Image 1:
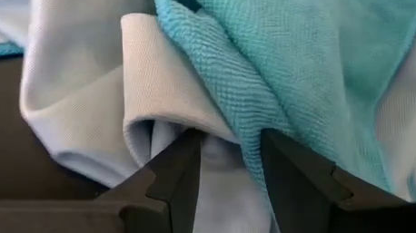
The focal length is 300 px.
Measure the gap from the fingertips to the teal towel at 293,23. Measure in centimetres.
5
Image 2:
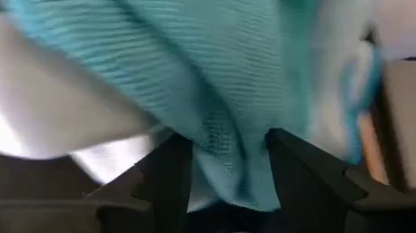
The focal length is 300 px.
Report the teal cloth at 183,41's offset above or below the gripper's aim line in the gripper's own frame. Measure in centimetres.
up 4
